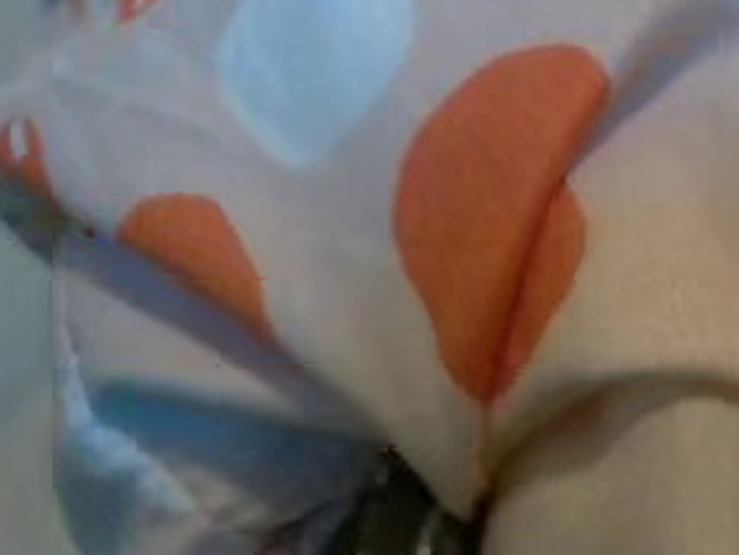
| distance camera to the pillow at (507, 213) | 3 in |
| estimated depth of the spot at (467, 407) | 3 in |
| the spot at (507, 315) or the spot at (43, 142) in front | The spot at (507, 315) |
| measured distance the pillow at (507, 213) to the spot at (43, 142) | 2 in |
